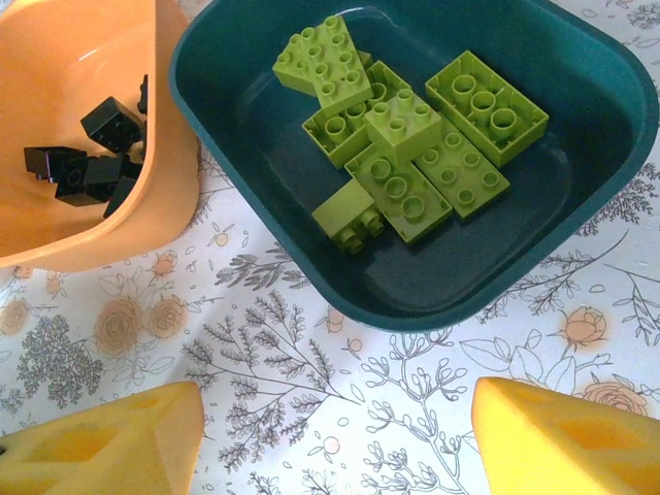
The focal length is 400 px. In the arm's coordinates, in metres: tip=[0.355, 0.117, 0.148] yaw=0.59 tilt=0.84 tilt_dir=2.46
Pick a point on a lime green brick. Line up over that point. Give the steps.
Lime green brick: at (489, 110)
Going straight down, the gripper lands at: (414, 396)
Offset right in the image ≈ 0.058 m
Offset up in the image ≈ 0.145 m
Image right, in the arm's axes = (cos(yaw), sin(yaw)) = (cos(0.59), sin(0.59)) = (0.831, 0.556)
Image up, in the arm's axes = (-sin(yaw), cos(yaw)) = (-0.556, 0.831)
Move = offset right × image right + offset up × image up = 0.058 × (0.831, 0.556) + 0.145 × (-0.556, 0.831) = (-0.032, 0.153) m
Goal = tip + move = (0.355, 0.117) + (-0.032, 0.153) = (0.323, 0.270) m
Length of the move = √((-0.032)² + 0.153²) = 0.156 m
Lined up before moving (within 0.02 m)? 0.156 ≥ 0.02, so no
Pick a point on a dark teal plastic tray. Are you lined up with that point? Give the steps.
Dark teal plastic tray: at (594, 90)
Going straight down, the gripper lands at: (414, 396)
Offset right in the image ≈ 0.100 m
Offset up in the image ≈ 0.130 m
Image right, in the arm's axes = (cos(yaw), sin(yaw)) = (cos(0.59), sin(0.59)) = (0.831, 0.556)
Image up, in the arm's axes = (-sin(yaw), cos(yaw)) = (-0.556, 0.831)
Move = offset right × image right + offset up × image up = 0.100 × (0.831, 0.556) + 0.130 × (-0.556, 0.831) = (0.011, 0.164) m
Goal = tip + move = (0.355, 0.117) + (0.011, 0.164) = (0.366, 0.281) m
Length of the move = √(0.011² + 0.164²) = 0.164 m
Lined up (within 0.02 m)? 0.164 ≥ 0.02, so no
